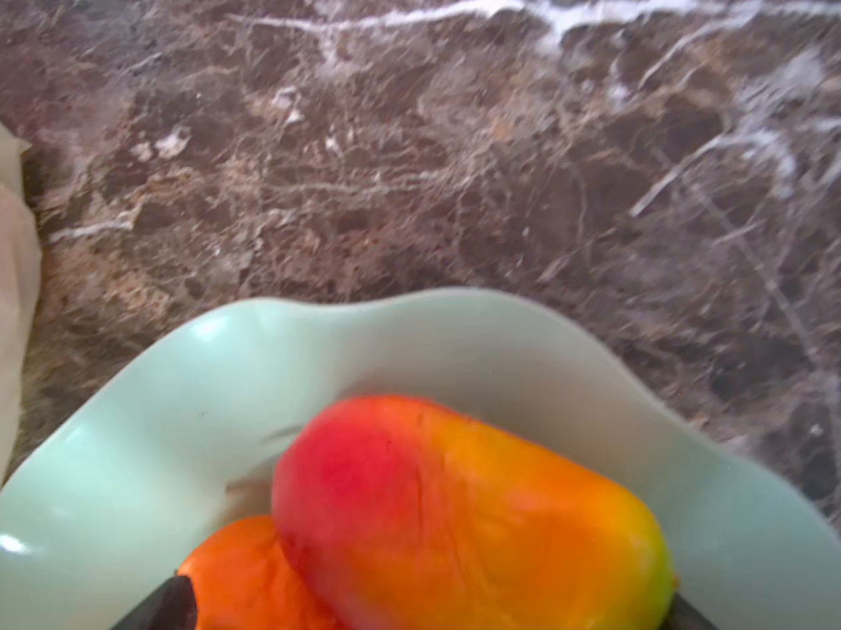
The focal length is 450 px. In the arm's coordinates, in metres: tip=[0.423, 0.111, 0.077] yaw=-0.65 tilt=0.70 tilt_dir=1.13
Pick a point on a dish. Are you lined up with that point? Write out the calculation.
Dish: pixel (165, 430)
Spot straight below the gripper: (441, 539)
Offset right in the image ≈ -0.073 m
Offset up in the image ≈ 0.034 m
Image right, in the arm's axes = (cos(yaw), sin(yaw)) = (cos(-0.65), sin(-0.65)) = (0.796, -0.605)
Image up, in the arm's axes = (-sin(yaw), cos(yaw)) = (0.605, 0.796)
Move = offset right × image right + offset up × image up = -0.073 × (0.796, -0.605) + 0.034 × (0.605, 0.796) = (-0.038, 0.071) m
New position = tip + move = (0.423, 0.111) + (-0.038, 0.071) = (0.385, 0.182) m
Distance to move = √((-0.038)² + 0.071²) = 0.081 m
Lined up (within 0.02 m)? 0.081 ≥ 0.02, so no
